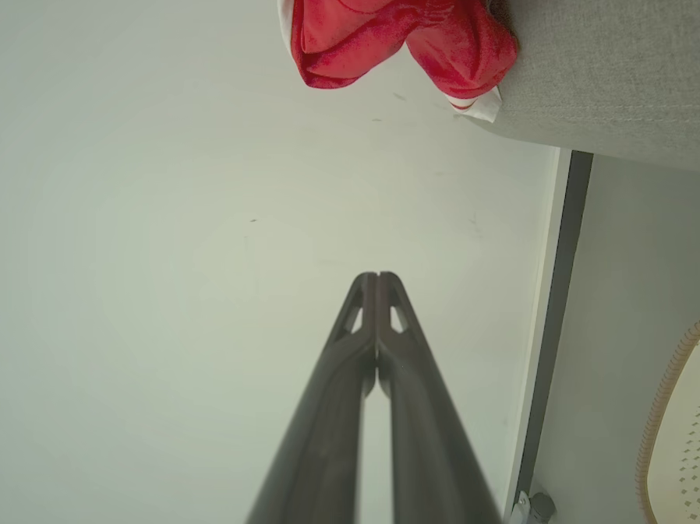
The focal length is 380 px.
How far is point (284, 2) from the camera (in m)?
0.233
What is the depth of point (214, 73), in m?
0.527
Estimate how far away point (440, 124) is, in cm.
60.5
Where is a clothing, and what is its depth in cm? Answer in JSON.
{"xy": [358, 8], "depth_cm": 19.0}
